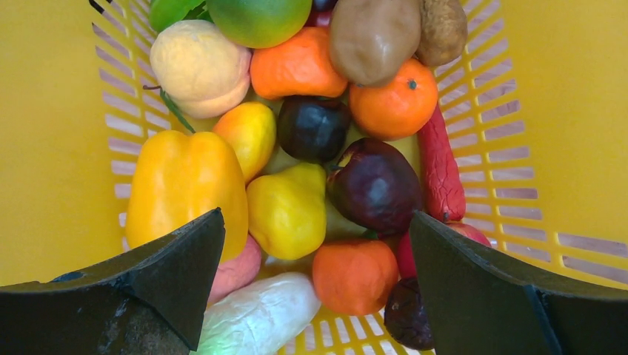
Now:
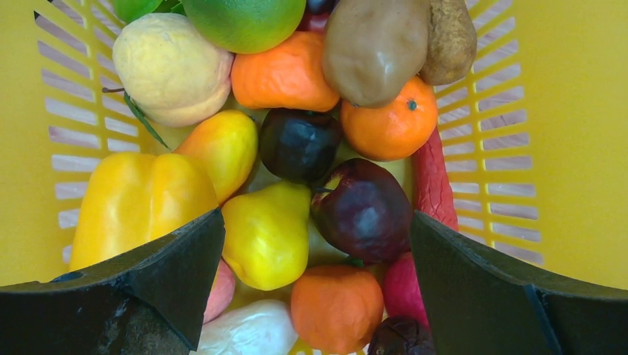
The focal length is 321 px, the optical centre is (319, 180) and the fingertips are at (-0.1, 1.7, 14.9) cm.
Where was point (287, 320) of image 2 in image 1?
[310, 288]
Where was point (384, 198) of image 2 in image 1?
[392, 169]
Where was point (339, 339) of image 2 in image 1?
[358, 299]
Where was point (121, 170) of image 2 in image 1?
[165, 145]
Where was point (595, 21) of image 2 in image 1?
out of view
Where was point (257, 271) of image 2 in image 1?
[280, 241]
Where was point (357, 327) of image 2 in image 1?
[373, 287]
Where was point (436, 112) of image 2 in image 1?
[436, 92]
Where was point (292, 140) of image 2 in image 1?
[306, 123]
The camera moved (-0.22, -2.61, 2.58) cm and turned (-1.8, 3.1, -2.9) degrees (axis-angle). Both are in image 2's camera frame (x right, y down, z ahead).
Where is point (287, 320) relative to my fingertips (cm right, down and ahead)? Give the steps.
Same point in image 1: (310, 288)
Lens distortion: small
Without the rotation = (310, 288) rotated by (1.8, -3.1, 2.9) degrees = (288, 276)
Shift in y = 276 - 320 = -44 px
Pixels from centre = 276 - 180 = 96 px
Depth = (focal length · move down - pixels from centre · move ahead) / shift = (321 · (-2.61) - 96 · 2.58) / (-44) = (-837.81 - 247.68) / (-44) = -1085.49 / (-44) = 24.7 cm
Right of the camera = (x - centre x) · depth / focal length = (287 - 319) · 24.7 / 321 = -2.5 cm
Down from the camera = (y - centre y) · depth / focal length = (320 - 180) · 24.7 / 321 = 10.8 cm
From the fingertips = (right, down, depth) - fingertips = (-2.5, 10.8, 24.7) - (-0.1, 1.7, 14.9) = (-2.4, 9.1, 9.8) cm
Would closing now pinch that exact spot? no
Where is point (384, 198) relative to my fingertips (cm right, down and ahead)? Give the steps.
Same point in image 1: (392, 169)
Lens distortion: small
Without the rotation = (392, 169) rotated by (1.8, -3.1, 2.9) degrees = (375, 162)
Shift in y = 162 - 198 = -36 px
Pixels from centre = 162 - 180 = -18 px
Depth = (focal length · move down - pixels from centre · move ahead) / shift = (321 · (-2.61) - (-18) · 2.58) / (-36) = (-837.81 - (-46.44)) / (-36) = -791.37 / (-36) = 22.0 cm
Right of the camera = (x - centre x) · depth / focal length = (384 - 319) · 22.0 / 321 = 4.5 cm
Down from the camera = (y - centre y) · depth / focal length = (198 - 180) · 22.0 / 321 = 1.2 cm
From the fingertips = (right, down, depth) - fingertips = (4.5, 1.2, 22.0) - (-0.1, 1.7, 14.9) = (4.6, -0.5, 7.1) cm
Would closing now pinch that exact spot? no
